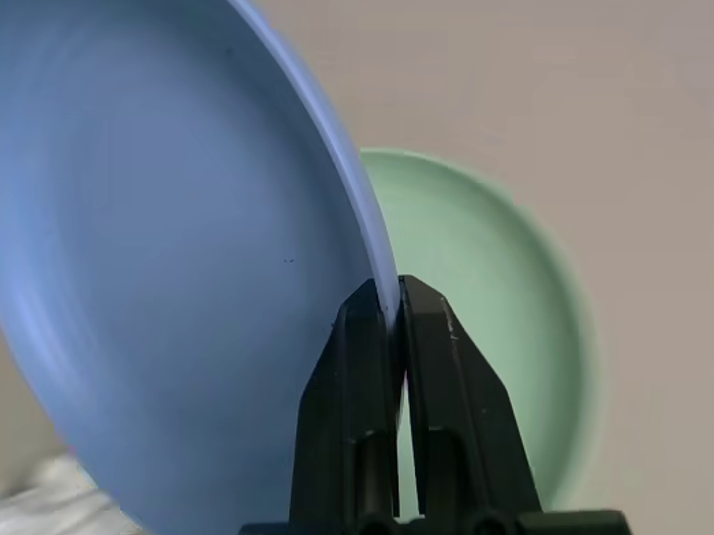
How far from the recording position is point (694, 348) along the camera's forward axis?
8.51 inches

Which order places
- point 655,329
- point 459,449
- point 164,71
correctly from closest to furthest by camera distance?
point 459,449 < point 164,71 < point 655,329

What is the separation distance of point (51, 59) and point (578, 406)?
0.22 meters

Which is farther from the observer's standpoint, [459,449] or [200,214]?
[200,214]

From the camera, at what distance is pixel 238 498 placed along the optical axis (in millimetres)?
173

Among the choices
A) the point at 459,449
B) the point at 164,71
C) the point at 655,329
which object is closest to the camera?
the point at 459,449

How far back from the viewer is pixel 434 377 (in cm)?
9.1

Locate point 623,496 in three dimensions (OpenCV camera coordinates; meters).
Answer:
(0.101, 0.087, 0.202)

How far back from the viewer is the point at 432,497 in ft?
0.27

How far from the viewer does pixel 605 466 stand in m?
0.21

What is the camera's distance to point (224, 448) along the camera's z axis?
179mm

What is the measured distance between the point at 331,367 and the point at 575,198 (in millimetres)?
191

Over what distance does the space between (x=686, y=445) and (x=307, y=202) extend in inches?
6.92

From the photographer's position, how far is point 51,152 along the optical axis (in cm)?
17.4

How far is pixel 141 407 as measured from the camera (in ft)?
0.62

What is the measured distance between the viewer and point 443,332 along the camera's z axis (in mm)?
101

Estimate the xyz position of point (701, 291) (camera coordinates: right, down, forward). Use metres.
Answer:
(0.144, 0.010, 0.223)

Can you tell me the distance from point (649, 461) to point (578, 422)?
0.096ft

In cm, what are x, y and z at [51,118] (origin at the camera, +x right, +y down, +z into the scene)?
(-9.6, -4.7, 16.7)

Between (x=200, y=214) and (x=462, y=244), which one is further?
(x=462, y=244)

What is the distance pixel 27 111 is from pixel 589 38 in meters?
0.26

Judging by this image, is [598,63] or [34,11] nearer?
[34,11]

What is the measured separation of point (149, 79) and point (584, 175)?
0.20 meters
